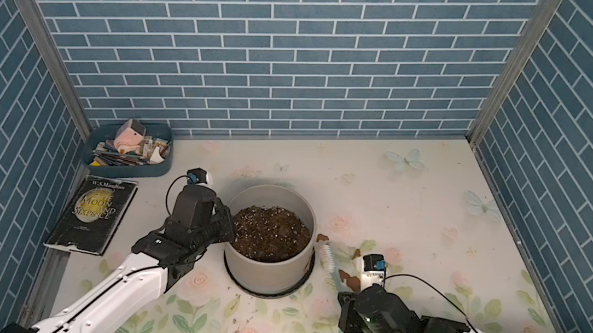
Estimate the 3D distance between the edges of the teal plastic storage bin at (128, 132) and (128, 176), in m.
0.125
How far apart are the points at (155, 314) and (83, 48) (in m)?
0.683
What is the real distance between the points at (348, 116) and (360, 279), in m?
0.591
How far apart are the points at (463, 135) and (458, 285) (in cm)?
53.4
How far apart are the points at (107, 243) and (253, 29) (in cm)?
64.0
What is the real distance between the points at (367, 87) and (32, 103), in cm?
86.5
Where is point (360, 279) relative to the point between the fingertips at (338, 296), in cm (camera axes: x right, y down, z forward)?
2.7, -5.7, -8.1
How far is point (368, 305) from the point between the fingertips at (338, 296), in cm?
20.9
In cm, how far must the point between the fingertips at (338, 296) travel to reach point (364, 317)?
21.2
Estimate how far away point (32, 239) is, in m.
0.966
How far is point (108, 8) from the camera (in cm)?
95.1
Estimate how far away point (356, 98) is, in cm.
115.9
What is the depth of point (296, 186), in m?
1.113
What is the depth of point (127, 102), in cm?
116.5
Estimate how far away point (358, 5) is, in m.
0.948
